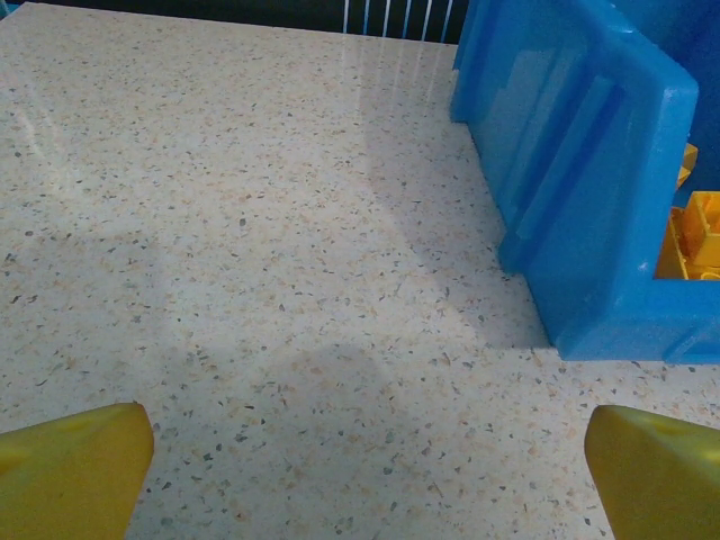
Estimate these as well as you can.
As the crow flies, the yellow lego at 696,231 to pixel 527,507 is 6 inches.
From the camera's viewpoint, the closer of pixel 17,106 and the yellow lego at 696,231 is the yellow lego at 696,231.
From pixel 699,452 to pixel 17,106 it is 14 inches.
